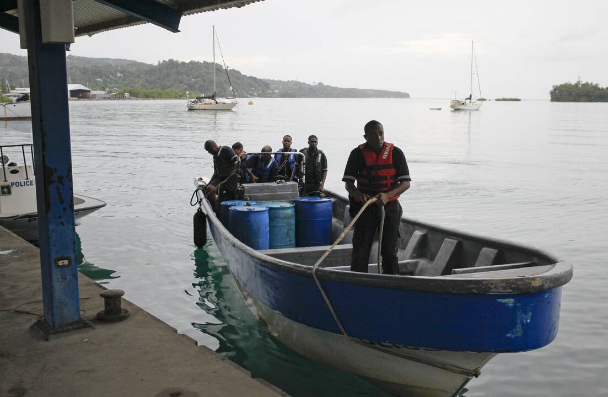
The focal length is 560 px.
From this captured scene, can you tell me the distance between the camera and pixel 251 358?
666 cm

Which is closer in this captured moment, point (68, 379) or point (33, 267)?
point (68, 379)

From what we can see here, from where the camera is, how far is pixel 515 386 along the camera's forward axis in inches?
246

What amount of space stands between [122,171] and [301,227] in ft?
58.9

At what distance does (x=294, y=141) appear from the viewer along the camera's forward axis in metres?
42.5

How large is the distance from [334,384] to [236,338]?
179 cm

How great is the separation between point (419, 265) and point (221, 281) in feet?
13.6

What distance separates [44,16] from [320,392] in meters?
4.36

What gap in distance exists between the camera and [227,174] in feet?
32.7

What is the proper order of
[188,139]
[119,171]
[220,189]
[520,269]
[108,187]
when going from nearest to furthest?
[520,269] → [220,189] → [108,187] → [119,171] → [188,139]

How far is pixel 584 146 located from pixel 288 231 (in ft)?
113

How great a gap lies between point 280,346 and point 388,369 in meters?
1.87

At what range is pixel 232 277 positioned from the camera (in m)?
9.70

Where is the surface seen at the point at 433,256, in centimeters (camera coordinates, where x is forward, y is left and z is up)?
(684, -159, -72)

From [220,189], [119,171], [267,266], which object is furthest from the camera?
[119,171]

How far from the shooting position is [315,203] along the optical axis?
830cm

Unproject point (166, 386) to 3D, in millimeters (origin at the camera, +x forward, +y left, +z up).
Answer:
(3893, 965, -1318)

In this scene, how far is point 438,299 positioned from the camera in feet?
14.8

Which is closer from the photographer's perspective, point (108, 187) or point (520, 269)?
point (520, 269)

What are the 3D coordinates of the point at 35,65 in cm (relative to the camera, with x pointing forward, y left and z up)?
(438, 211, 105)

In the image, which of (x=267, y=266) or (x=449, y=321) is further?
(x=267, y=266)

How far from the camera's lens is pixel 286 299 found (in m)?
5.75

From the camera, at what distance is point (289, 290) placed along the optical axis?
5.65 metres
